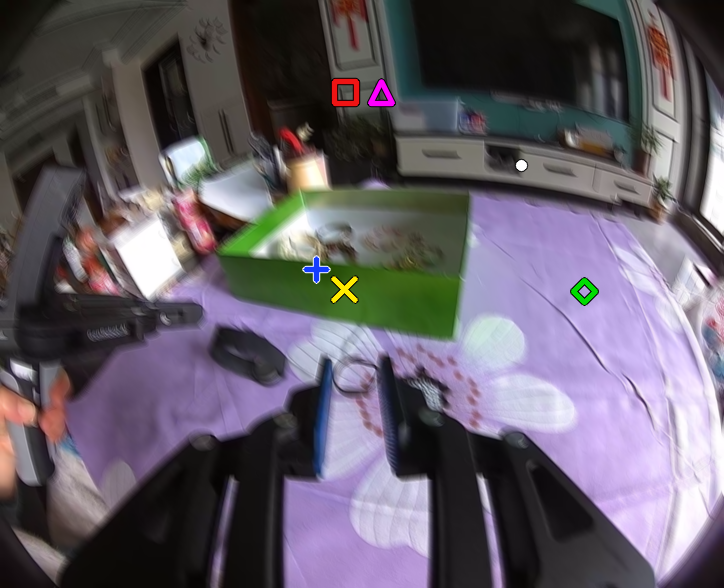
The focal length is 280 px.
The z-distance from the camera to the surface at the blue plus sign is 25.2cm.
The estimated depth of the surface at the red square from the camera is 175.9cm.
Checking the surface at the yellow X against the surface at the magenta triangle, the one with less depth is the surface at the yellow X.
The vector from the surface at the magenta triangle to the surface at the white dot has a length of 113.5cm.
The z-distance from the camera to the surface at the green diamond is 26.6cm.
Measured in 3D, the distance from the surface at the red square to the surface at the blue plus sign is 215.8cm.
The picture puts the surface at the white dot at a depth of 144.6cm.
